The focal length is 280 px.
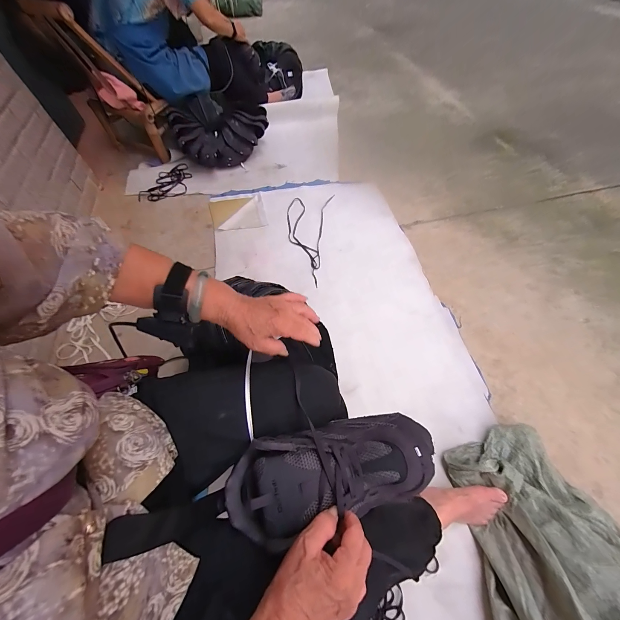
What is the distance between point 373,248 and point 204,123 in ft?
3.32

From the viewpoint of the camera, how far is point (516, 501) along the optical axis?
63.7 centimetres

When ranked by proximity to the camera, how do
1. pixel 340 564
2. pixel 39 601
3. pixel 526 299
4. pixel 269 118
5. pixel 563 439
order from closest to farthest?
pixel 39 601 < pixel 340 564 < pixel 563 439 < pixel 526 299 < pixel 269 118

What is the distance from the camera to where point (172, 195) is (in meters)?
1.27

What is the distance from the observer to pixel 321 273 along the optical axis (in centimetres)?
101.6

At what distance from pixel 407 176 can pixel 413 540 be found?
1383 millimetres

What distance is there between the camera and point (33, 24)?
997mm

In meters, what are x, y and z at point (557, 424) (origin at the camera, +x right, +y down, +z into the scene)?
(0.679, 0.315, 0.755)

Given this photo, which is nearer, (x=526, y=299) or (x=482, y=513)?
(x=482, y=513)

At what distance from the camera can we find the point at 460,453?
2.264 feet

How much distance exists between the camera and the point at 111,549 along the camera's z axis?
0.23 meters

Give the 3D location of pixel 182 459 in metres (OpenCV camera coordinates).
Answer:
(-0.164, 0.191, 0.353)

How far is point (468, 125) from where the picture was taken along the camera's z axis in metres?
1.66

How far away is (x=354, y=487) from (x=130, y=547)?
0.758 ft

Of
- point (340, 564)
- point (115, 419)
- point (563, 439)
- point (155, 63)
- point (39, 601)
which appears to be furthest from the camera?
point (155, 63)

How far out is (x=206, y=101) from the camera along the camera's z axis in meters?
1.25

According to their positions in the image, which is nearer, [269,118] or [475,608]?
[475,608]

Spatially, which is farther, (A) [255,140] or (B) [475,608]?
(A) [255,140]

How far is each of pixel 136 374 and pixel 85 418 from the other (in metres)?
0.21

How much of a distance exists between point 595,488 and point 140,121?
2058 millimetres

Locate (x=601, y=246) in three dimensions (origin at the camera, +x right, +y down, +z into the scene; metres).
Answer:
(1.184, -0.258, 1.121)

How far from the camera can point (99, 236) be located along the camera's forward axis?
0.945ft
